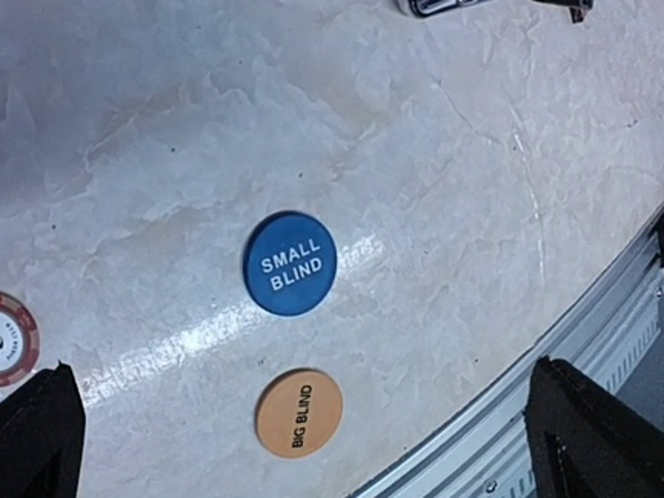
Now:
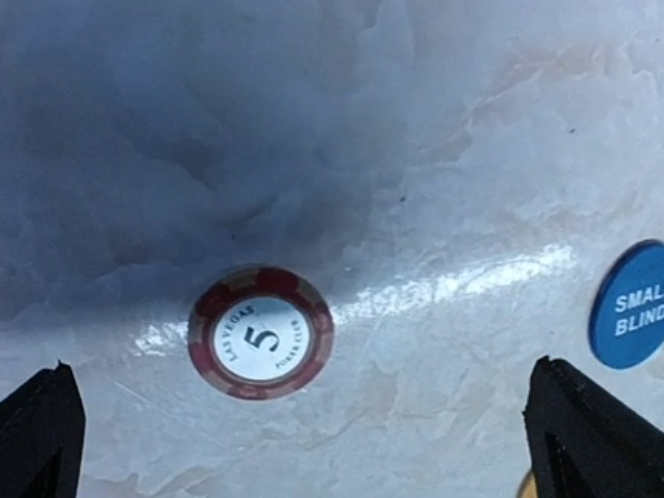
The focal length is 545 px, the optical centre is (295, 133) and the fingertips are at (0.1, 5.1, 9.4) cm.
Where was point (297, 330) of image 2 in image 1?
[11, 330]
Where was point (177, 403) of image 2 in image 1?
out of view
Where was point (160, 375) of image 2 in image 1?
out of view
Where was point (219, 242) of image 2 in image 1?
out of view
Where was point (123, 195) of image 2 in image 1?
out of view
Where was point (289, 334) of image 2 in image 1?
[7, 333]
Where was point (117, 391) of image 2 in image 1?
out of view
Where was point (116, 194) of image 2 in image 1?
out of view
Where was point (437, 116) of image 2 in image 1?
[62, 165]
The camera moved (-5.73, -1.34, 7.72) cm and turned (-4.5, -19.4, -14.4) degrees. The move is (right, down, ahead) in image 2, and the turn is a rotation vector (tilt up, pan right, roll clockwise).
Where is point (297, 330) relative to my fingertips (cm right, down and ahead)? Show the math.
Match in image 1: (11, 330)
Lens distortion: too large to triangulate
Depth ≈ 14.3 cm
Right of the camera ≈ 0.1 cm
Down from the camera ≈ 5.4 cm
Offset = (right, down, depth) - fingertips = (0.1, 5.4, 14.3) - (0.1, 5.1, 9.4) = (0.0, 0.3, 4.9) cm
Between the fingers? no
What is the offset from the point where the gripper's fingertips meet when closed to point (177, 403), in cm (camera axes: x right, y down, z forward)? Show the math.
Match in image 1: out of view, so can't triangulate
Depth ≈ 13.9 cm
Right of the camera ≈ -3.3 cm
Down from the camera ≈ 7.7 cm
Offset = (right, down, depth) - fingertips = (-3.3, 7.7, 13.9) - (0.1, 5.1, 9.4) = (-3.4, 2.6, 4.5) cm
Between the fingers? no
